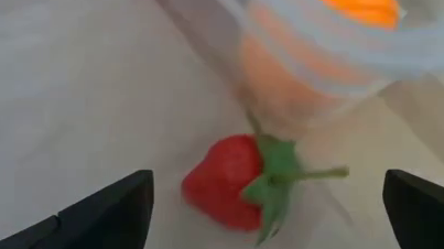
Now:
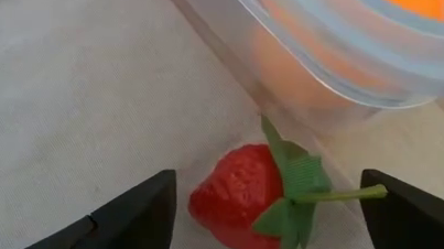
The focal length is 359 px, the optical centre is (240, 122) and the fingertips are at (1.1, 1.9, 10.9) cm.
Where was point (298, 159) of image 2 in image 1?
[277, 144]
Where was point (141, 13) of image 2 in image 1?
[139, 23]
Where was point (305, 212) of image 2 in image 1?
[285, 185]
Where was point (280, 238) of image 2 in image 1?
[261, 207]
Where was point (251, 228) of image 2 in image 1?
[237, 201]
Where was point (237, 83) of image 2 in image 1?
[225, 83]
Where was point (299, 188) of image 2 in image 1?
[277, 167]
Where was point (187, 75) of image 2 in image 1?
[180, 77]
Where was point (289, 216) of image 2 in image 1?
[268, 189]
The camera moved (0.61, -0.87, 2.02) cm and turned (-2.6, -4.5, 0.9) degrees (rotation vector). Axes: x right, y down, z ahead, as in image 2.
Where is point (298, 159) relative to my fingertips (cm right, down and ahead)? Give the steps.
In image 1: (277, 144)
Lens distortion: small
Corrected for the turn = (277, 144) rotated by (2.6, 4.5, -0.9) degrees = (306, 127)
Shift in y = 127 - 159 = -32 px
Pixels from centre = 127 - 122 = 5 px
Depth = (focal length * move down - pixels from centre * move ahead) / shift = (359 * (-0.87) - 5 * 2.02) / (-32) = (-312.33 - 10.1) / (-32) = -322.43 / (-32) = 10.1 cm
Right of the camera = (x - centre x) * depth / focal length = (298 - 240) * 10.1 / 359 = 1.6 cm
Down from the camera = (y - centre y) * depth / focal length = (159 - 122) * 10.1 / 359 = 1.0 cm
Offset = (right, down, depth) - fingertips = (1.6, 1.0, 10.1) - (1.1, 1.9, 10.9) = (0.5, -0.9, -0.8) cm
Between the fingers? maybe
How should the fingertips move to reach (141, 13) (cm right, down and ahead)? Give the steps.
In image 1: (139, 23)
Lens distortion: small
Corrected for the turn = (139, 23) rotated by (2.6, 4.5, -0.9) degrees = (166, 9)
Shift in x = 166 - 141 = 25 px
Pixels from centre = 166 - 240 = -74 px
Depth = (focal length * move right - pixels from centre * move ahead) / shift = (359 * 0.61 - (-74) * 2.02) / 25 = (218.99 - (-149.48)) / 25 = 368.47 / 25 = 14.7 cm
Right of the camera = (x - centre x) * depth / focal length = (141 - 240) * 14.7 / 359 = -4.1 cm
Down from the camera = (y - centre y) * depth / focal length = (13 - 122) * 14.7 / 359 = -4.5 cm
Offset = (right, down, depth) - fingertips = (-4.1, -4.5, 14.7) - (1.1, 1.9, 10.9) = (-5.2, -6.4, 3.8) cm
Between the fingers? no
